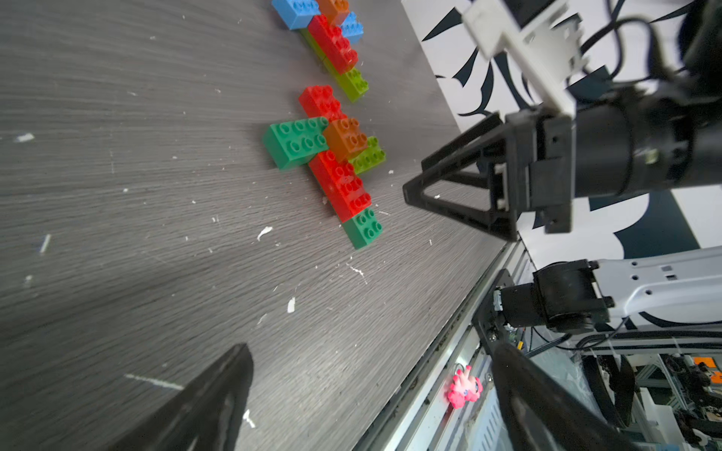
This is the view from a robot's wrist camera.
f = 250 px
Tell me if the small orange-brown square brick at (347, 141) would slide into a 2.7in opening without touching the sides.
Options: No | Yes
Yes
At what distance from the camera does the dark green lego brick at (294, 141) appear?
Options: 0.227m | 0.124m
0.227m
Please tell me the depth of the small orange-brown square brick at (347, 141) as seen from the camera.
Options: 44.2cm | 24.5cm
24.5cm
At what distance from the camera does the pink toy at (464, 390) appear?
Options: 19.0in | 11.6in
11.6in
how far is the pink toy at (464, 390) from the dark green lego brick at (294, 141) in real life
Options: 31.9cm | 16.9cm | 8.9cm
31.9cm
